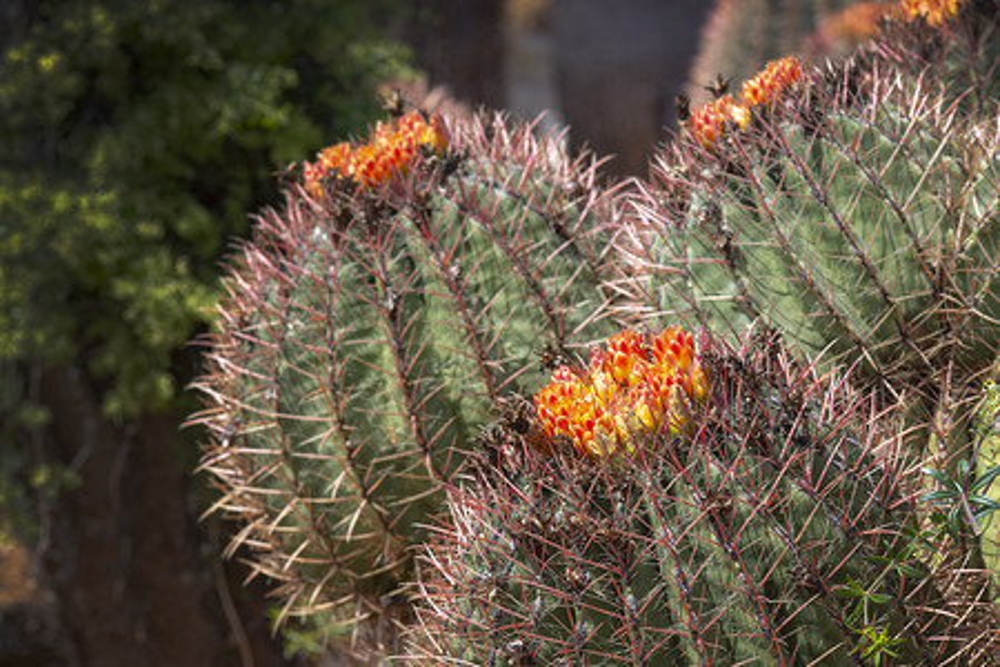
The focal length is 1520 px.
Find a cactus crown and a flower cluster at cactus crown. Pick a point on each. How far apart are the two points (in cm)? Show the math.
Cactus crown: at (387, 343), depth ≈ 116.4 cm
Flower cluster at cactus crown: at (623, 392), depth ≈ 94.8 cm
Offset across the image ≈ 16.6 cm
Depth offset = 116.4 - 94.8 = 21.6 cm
Straight-line distance = sqrt(offset across the image^2 + depth offset^2) = sqrt(16.6^2 + 21.6^2) = 27.2 cm
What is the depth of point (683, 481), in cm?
88.4
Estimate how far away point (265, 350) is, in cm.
120.0
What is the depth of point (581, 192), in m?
1.25
